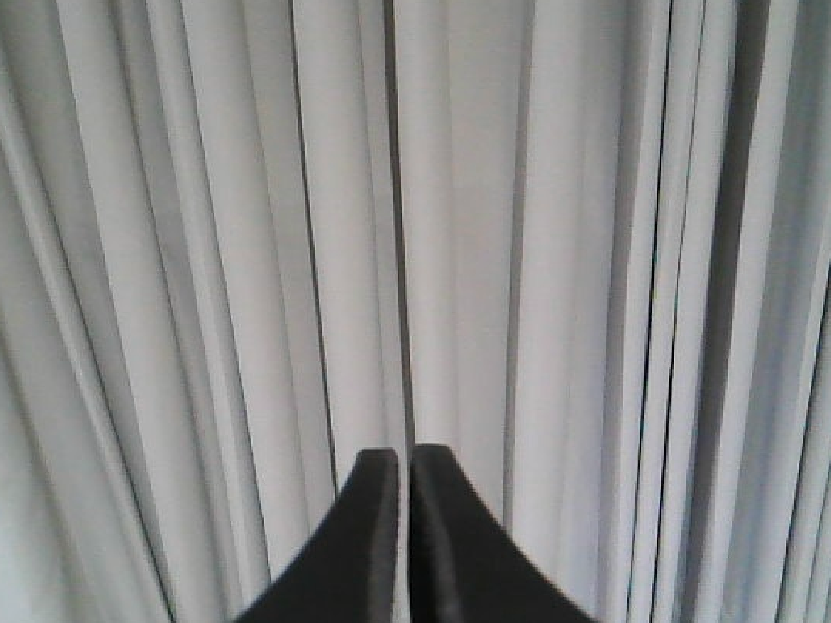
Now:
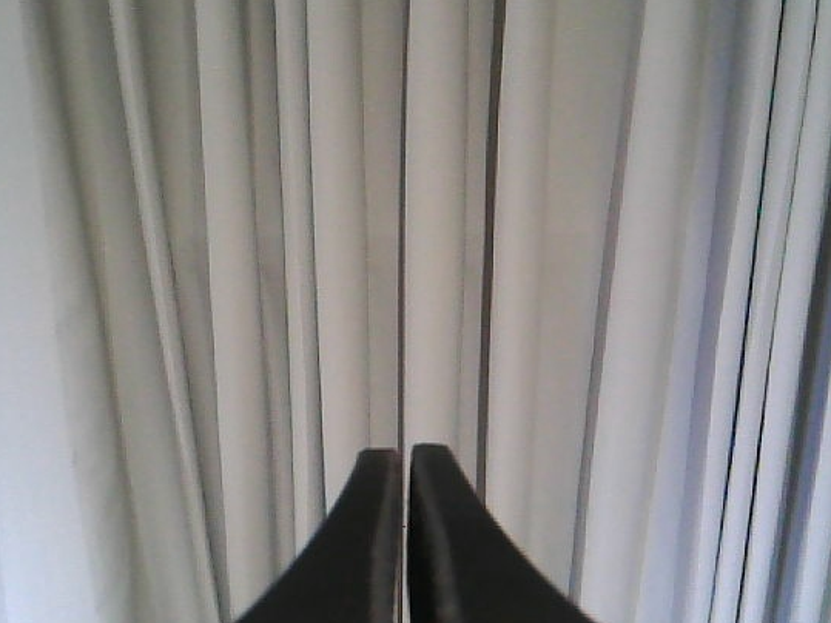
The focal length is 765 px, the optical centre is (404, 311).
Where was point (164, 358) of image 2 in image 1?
[69, 349]
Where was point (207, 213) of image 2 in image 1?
[95, 195]
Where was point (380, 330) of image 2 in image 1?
[295, 298]
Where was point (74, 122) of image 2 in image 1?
out of view
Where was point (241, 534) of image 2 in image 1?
[175, 512]
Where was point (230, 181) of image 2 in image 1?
[115, 158]
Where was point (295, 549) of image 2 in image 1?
[232, 519]
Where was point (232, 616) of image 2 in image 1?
[176, 589]
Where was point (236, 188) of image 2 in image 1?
[123, 166]
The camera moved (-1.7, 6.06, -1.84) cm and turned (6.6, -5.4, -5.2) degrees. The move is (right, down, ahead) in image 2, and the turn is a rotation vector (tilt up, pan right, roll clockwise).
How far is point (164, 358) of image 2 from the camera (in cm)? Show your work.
Match in image 1: (69, 349)
Lens distortion: small
With the camera's turn undone = (69, 349) rotated by (-6.6, 5.4, 5.2) degrees = (143, 408)
Shift in y = 408 - 358 = 50 px
Pixels from centre = 408 - 311 = 97 px
Depth = (focal length * move down - pixels from centre * move ahead) / shift = (765 * 6.06 - 97 * (-1.84)) / 50 = (4635.9 - (-178.48)) / 50 = 4814.38 / 50 = 96.3 cm
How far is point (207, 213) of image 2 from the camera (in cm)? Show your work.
Match in image 1: (95, 195)
Lens distortion: small
With the camera's turn undone = (95, 195) rotated by (-6.6, 5.4, 5.2) degrees = (186, 263)
Shift in y = 263 - 213 = 50 px
Pixels from centre = 263 - 311 = -48 px
Depth = (focal length * move down - pixels from centre * move ahead) / shift = (765 * 6.06 - (-48) * (-1.84)) / 50 = (4635.9 - 88.32) / 50 = 4547.58 / 50 = 91.0 cm
